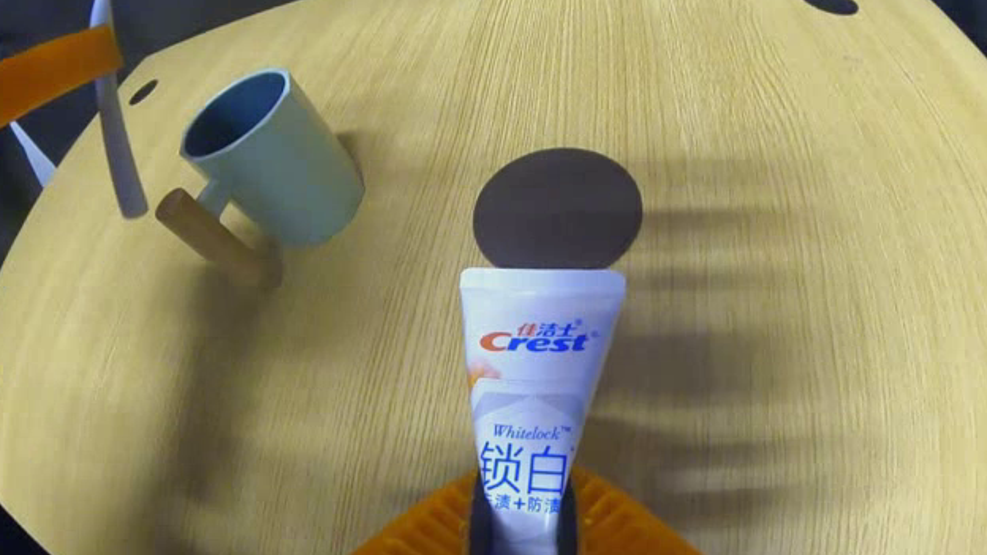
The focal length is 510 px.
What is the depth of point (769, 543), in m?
0.138
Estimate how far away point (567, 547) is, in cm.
10.1
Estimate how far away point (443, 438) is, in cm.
18.7
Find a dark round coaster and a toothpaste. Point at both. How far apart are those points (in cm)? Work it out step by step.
Dark round coaster: at (562, 198), depth ≈ 23.5 cm
Toothpaste: at (541, 309), depth ≈ 13.0 cm
Gap in the image plane ≈ 5.1 cm
Depth gap = 23.5 - 13.0 = 10.5 cm
Straight-line distance = √(gap in the image plane² + depth gap²) = √(5.1² + 10.5²) = 11.7 cm
